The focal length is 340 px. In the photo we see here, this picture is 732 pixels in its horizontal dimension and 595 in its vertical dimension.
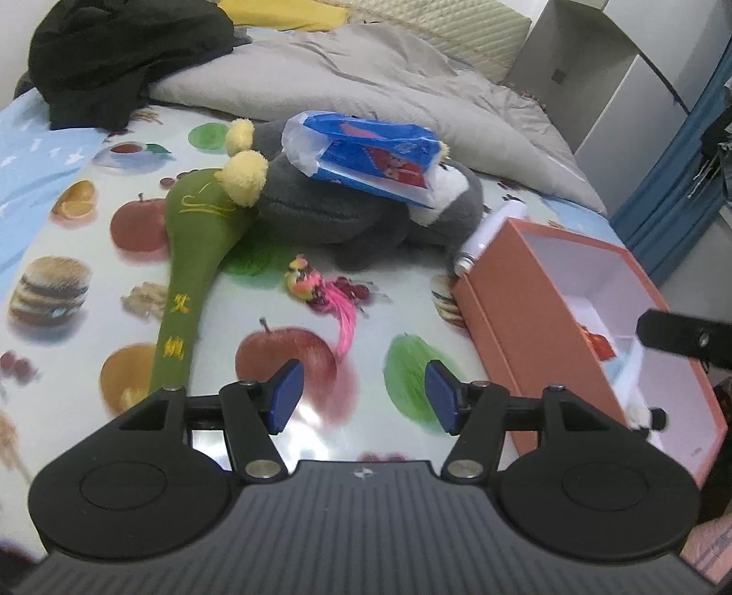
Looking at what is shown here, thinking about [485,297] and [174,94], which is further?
[174,94]

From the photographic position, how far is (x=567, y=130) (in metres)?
1.662

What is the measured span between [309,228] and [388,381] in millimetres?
155

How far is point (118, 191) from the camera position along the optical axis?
32.7 centimetres

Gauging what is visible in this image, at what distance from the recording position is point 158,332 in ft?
0.744

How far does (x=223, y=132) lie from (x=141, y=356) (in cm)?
38.7

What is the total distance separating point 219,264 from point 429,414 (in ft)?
0.799

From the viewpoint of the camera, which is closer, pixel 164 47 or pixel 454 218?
pixel 454 218

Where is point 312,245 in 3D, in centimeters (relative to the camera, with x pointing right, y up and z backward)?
(-5.2, 4.3, -34.0)

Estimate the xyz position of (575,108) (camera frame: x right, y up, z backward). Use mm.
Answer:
(1282, 1089, -1585)

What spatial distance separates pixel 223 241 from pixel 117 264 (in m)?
0.117

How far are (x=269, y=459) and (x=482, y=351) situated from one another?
0.320m

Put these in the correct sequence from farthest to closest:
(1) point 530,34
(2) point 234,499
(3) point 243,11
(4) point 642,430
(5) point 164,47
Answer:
(1) point 530,34 > (3) point 243,11 > (5) point 164,47 > (4) point 642,430 > (2) point 234,499

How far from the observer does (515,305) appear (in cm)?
31.0

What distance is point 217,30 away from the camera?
0.526 m

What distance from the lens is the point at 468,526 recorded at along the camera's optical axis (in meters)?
0.044

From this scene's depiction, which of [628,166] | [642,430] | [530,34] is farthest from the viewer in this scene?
[628,166]

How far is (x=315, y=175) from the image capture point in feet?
0.923

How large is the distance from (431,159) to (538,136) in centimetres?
99.7

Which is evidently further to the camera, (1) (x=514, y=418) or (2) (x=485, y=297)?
(2) (x=485, y=297)

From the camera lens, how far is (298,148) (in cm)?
27.5

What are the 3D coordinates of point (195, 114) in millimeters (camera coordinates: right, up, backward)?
(-288, 295, -479)

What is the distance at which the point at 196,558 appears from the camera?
0.113 ft
